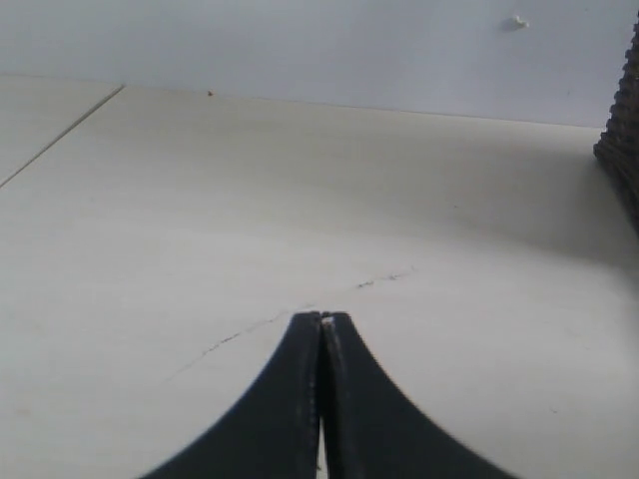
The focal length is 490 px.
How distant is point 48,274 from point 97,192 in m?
0.116

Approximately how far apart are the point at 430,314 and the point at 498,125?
0.363 m

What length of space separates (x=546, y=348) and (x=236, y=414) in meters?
0.311

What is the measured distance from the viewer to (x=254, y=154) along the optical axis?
21.18 inches

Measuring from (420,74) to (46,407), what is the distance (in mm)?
533

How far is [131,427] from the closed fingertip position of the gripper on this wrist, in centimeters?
20.4

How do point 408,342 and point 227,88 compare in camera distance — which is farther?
point 227,88

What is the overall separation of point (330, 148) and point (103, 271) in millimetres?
282

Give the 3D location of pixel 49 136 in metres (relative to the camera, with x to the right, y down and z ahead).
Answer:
(-0.297, -0.090, 0.549)

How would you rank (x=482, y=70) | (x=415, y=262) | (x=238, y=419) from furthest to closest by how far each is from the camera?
(x=482, y=70) > (x=415, y=262) > (x=238, y=419)

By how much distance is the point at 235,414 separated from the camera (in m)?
0.074

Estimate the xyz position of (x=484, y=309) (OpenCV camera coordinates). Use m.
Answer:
(0.121, 0.067, 0.358)

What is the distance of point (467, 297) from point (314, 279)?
116 mm

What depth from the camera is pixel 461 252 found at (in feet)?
1.349

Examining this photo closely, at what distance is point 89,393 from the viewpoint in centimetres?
29.0

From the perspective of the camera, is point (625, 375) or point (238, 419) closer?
point (238, 419)

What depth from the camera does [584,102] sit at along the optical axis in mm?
622

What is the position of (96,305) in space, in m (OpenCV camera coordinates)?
(-0.155, 0.062, 0.347)

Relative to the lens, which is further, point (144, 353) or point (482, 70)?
point (482, 70)

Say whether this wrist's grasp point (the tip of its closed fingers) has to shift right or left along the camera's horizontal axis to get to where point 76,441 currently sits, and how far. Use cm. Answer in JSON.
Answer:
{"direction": "left", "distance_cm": 13.1}

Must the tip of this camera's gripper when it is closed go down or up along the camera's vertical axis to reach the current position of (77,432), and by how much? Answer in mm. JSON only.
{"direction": "down", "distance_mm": 85}

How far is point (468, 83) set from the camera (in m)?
0.626

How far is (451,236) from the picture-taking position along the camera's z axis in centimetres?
43.0

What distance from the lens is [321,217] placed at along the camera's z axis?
1.465 ft

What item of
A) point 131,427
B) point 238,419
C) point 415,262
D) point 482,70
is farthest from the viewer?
point 482,70

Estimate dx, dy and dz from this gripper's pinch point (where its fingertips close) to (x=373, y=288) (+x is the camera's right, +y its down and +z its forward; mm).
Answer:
(41, 22, 251)

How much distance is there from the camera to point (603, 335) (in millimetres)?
342
